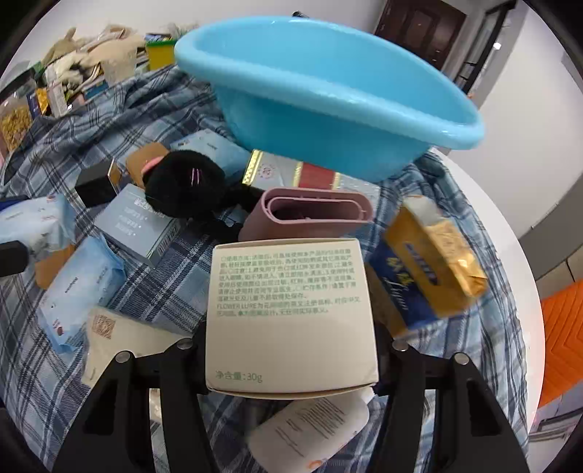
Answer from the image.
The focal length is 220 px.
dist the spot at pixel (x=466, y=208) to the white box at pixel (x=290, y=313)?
26.2 cm.

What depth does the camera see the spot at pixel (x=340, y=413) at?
7.4 cm.

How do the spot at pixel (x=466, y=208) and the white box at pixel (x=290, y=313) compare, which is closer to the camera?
The white box at pixel (x=290, y=313).

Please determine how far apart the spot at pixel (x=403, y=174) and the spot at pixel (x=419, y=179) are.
1.9 cm.

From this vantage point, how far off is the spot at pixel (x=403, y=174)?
20.2 cm.

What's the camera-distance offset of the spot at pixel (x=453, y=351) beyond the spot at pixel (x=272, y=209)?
2.9 cm.

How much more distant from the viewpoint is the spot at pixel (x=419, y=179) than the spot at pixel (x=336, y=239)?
12.3 cm.

